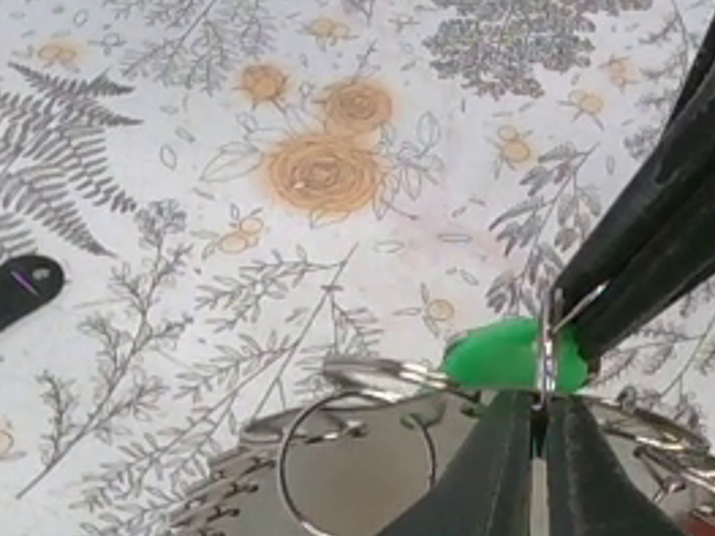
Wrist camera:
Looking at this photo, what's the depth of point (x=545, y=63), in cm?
approximately 46 cm

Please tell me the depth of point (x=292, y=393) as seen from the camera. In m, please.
approximately 0.35 m

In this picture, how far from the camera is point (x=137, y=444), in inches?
approximately 13 in

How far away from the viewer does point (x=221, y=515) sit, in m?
approximately 0.17 m

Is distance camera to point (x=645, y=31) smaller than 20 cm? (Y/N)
N

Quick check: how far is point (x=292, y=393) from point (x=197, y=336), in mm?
approximately 38 mm

